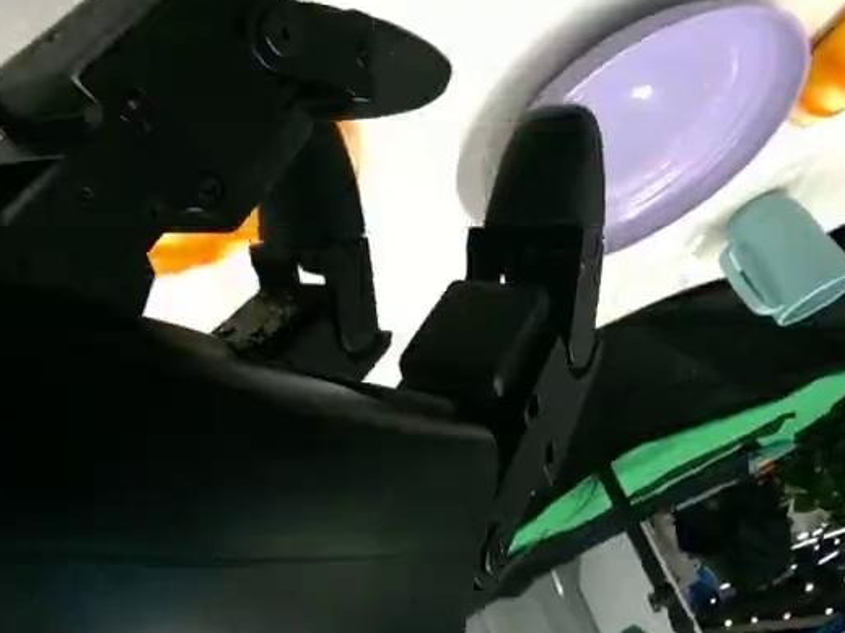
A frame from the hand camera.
Prompt: Does the width of the mug exceed 20 centimeters?
[A] No
[B] Yes
Response: [A] No

Prompt: Quick check: how far is the plate at column 691, row 116 from the mug at column 788, row 270?
[A] 12.6 centimeters
[B] 19.5 centimeters
[C] 8.1 centimeters
Response: [B] 19.5 centimeters

Prompt: Which is closer to where the photo was taken from, the plate or the mug?
[A] the mug
[B] the plate
Response: [B] the plate

